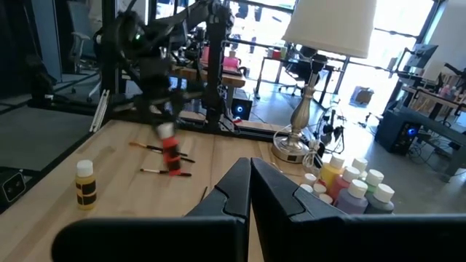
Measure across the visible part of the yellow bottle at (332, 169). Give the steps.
True size ≈ 6.6 cm
Edge pixels: (323, 181), (342, 157)
Apparent size = √((342 − 323)² + (181 − 157)²) = 31 px
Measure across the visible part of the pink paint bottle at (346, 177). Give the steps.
True size ≈ 7.7 cm
Edge pixels: (329, 195), (356, 168)
Apparent size = √((356 − 329)² + (195 − 168)²) = 38 px
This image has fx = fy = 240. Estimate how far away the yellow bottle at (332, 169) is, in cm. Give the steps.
Depth = focal length × true size / apparent size = 240 × 6.6 / 31 = 51.1 cm
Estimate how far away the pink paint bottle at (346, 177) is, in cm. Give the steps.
Depth = focal length × true size / apparent size = 240 × 7.7 / 38 = 48.6 cm
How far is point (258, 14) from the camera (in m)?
4.056
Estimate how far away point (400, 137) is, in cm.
318.8
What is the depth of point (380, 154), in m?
3.129
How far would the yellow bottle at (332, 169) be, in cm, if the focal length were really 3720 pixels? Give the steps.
Depth = focal length × true size / apparent size = 3720 × 6.6 / 31 = 792.0 cm
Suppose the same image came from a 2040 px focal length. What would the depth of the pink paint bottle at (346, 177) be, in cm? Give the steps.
Depth = focal length × true size / apparent size = 2040 × 7.7 / 38 = 413.4 cm
